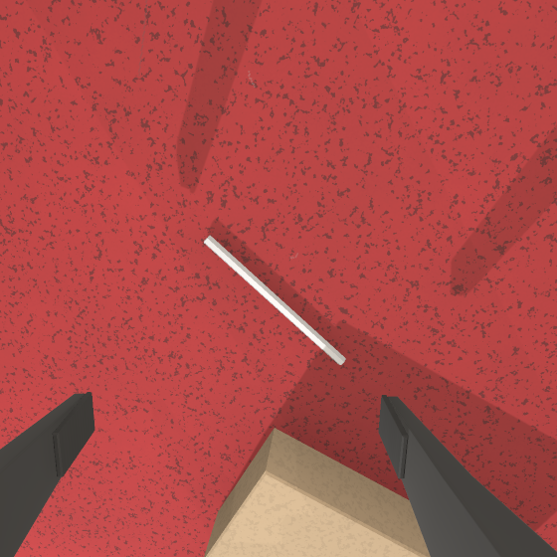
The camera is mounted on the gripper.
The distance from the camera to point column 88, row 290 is 173 mm.
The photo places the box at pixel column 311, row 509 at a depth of 160 mm.
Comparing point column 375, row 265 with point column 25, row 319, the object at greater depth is point column 25, row 319.
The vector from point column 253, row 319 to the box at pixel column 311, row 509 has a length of 73 mm.
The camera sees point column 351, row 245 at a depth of 154 mm.
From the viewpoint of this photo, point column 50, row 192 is 162 mm away.
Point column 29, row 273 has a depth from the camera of 174 mm.
